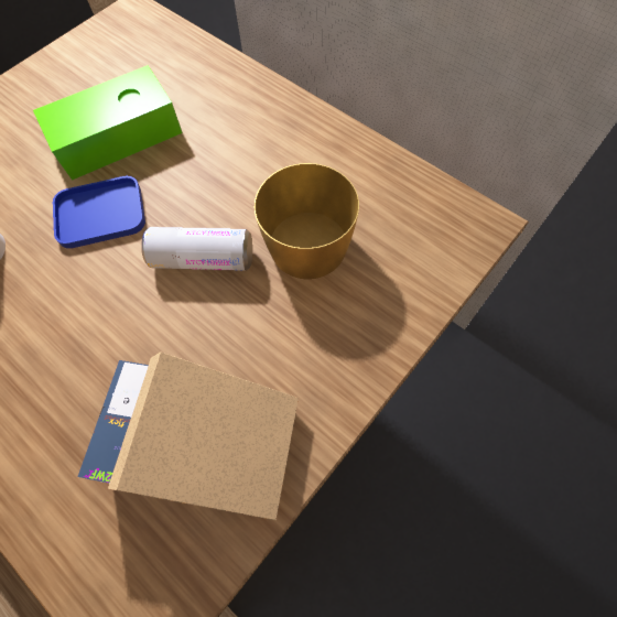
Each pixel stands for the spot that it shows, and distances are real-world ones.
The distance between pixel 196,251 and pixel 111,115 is 265 mm.
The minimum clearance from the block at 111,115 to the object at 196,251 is 170 mm.
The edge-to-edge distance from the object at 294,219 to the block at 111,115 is 227 mm.
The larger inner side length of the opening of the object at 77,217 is 115 mm.
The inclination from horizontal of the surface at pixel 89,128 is 1 deg.
